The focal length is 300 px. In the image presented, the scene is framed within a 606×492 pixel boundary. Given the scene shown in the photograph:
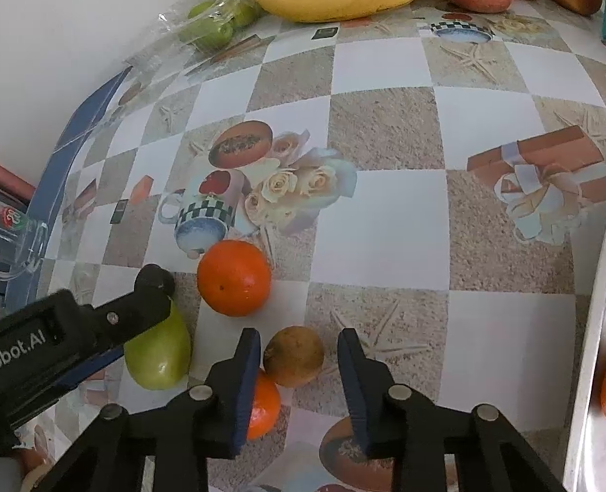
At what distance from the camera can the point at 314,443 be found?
0.118 m

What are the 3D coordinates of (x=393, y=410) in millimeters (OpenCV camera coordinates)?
(25, 45, 71)

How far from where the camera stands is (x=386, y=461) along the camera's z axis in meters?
0.104

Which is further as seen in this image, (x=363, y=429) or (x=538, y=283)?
(x=538, y=283)

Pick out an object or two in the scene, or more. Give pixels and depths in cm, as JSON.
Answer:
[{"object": "mango", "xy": [159, 355], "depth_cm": 13.0}, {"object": "small brown fruit", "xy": [294, 356], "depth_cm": 11.6}]

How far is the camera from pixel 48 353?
5.8 centimetres

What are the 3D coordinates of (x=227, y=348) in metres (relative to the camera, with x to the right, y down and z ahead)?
(-0.041, 0.056, 0.152)

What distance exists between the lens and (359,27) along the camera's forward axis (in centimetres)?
20.4

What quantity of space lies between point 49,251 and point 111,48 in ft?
1.292

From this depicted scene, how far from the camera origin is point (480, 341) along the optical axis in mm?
108

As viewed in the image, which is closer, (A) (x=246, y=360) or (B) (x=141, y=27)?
(A) (x=246, y=360)

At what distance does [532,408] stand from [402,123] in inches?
6.42

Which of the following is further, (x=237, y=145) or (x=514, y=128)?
(x=237, y=145)

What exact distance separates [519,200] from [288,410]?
154 millimetres

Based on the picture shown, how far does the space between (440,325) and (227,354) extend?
10.9cm

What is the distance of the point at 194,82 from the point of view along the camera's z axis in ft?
0.867

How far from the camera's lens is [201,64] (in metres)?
0.280

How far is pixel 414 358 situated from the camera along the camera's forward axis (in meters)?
0.117
